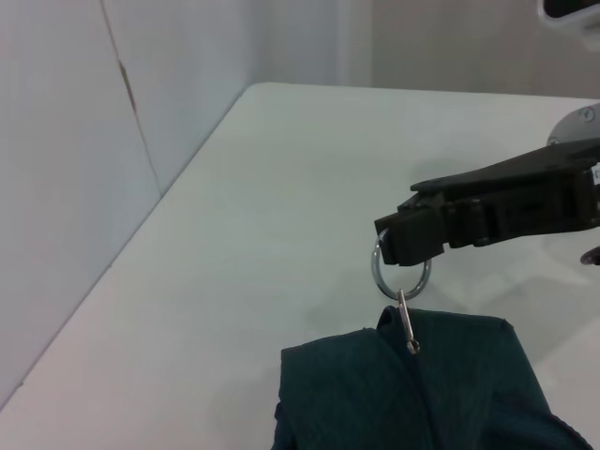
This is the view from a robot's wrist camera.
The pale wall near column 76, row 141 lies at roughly 44.5 cm from the camera.
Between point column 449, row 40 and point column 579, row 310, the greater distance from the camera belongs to point column 449, row 40.
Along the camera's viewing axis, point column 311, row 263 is 50.1 cm out.
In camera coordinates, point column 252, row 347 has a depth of 43.6 cm.
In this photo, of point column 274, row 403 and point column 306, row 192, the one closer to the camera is point column 274, row 403.
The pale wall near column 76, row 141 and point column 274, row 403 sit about 24.9 cm from each other.
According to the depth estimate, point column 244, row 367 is 42.3 cm from the camera.
